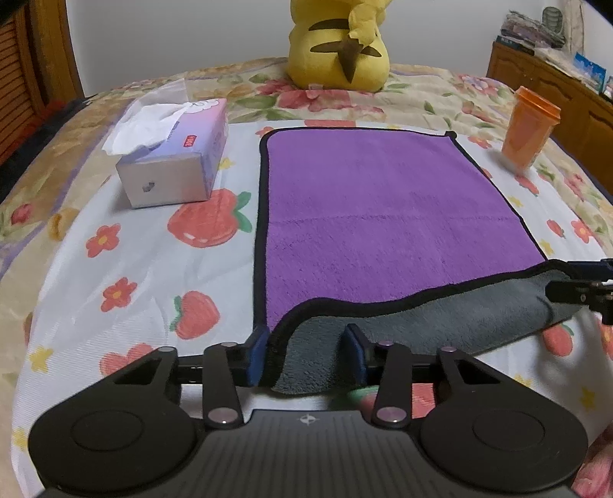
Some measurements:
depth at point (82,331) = 159 millimetres
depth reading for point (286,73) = 597 millimetres
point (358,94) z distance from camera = 507 millimetres
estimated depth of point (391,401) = 66 millimetres
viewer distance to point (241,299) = 190 millimetres
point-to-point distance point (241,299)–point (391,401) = 142 millimetres
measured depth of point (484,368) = 78 millimetres
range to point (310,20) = 441 millimetres
